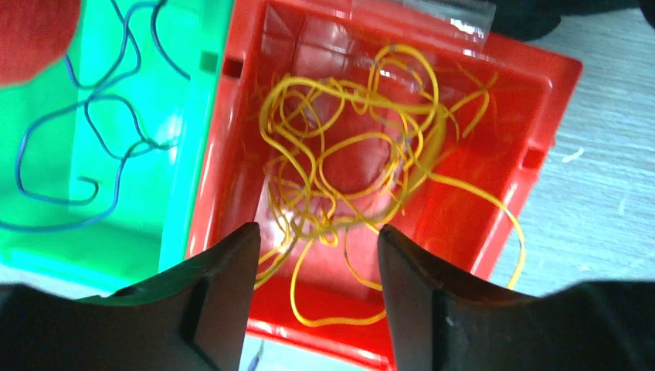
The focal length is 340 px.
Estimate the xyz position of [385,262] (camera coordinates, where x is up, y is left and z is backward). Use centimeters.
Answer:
(-2.7, -2.3, -12.2)

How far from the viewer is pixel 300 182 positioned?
0.202m

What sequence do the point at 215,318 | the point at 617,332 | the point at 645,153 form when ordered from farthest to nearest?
the point at 645,153, the point at 215,318, the point at 617,332

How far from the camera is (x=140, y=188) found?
212 mm

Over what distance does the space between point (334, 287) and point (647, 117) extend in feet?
0.673

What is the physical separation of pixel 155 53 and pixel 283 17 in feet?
0.338

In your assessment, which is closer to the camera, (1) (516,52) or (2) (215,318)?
(2) (215,318)

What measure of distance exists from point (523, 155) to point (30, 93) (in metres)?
0.230

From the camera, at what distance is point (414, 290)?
0.280 ft

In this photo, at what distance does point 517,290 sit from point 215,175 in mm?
201

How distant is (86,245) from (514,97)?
23.7cm

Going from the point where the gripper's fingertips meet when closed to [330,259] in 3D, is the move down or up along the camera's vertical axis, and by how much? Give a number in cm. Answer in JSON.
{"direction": "down", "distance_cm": 2.7}

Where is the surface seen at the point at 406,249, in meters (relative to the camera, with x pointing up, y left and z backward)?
(-0.019, -0.027, -0.108)

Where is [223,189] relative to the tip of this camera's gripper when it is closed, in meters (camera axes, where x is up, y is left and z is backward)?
(0.018, 0.037, 0.016)

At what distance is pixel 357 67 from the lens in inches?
7.22

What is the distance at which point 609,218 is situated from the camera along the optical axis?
200 mm

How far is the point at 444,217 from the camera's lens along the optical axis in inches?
6.58

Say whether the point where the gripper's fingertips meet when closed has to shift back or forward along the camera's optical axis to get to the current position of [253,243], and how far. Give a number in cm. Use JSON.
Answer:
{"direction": "back", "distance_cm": 2.1}

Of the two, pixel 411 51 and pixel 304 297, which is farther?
pixel 304 297

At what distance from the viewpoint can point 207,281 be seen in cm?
8.1

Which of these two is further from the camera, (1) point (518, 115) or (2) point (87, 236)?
(2) point (87, 236)

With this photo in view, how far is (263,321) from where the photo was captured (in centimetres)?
18.4

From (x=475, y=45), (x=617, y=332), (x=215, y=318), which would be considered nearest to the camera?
(x=617, y=332)

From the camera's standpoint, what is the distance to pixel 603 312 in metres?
0.033

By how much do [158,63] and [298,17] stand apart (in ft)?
0.359

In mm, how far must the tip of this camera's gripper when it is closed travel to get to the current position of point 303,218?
59

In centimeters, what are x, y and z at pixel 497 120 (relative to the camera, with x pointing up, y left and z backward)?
(2.9, -7.4, -14.0)
